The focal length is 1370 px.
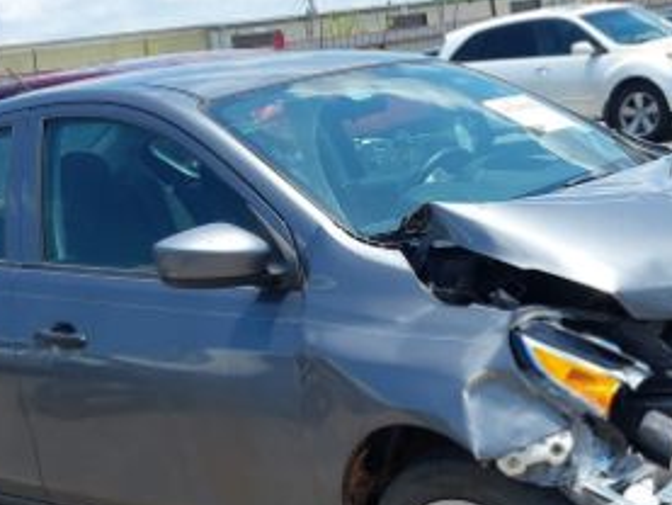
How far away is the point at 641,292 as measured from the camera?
3.40 m

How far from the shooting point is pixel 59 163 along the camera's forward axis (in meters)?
4.64

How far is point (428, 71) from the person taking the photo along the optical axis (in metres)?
5.02

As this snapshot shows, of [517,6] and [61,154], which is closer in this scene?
[61,154]

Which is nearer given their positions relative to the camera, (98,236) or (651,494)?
(651,494)

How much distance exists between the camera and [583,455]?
127 inches

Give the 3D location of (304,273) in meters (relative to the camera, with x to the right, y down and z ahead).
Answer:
(-0.09, 0.06, 3.82)

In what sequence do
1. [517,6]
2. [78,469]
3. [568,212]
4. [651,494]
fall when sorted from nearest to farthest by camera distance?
[651,494]
[568,212]
[78,469]
[517,6]

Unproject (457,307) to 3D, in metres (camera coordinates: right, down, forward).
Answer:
(0.32, 0.14, 3.55)

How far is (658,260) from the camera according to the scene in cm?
351

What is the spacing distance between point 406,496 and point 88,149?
173cm

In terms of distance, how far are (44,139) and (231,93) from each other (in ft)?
2.37

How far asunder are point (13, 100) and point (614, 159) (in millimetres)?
2128

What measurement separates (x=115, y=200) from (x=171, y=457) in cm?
88

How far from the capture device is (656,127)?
1555 centimetres

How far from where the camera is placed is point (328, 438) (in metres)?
3.67

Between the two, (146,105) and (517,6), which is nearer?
(146,105)

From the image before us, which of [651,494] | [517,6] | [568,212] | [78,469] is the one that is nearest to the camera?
[651,494]

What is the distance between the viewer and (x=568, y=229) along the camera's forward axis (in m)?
3.65

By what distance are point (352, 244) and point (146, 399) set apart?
33.8 inches

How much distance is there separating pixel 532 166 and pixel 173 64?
62.1 inches

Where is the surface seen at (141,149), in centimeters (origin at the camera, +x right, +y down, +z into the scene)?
(-61, -32, 438)

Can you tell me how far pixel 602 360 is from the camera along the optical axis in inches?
133
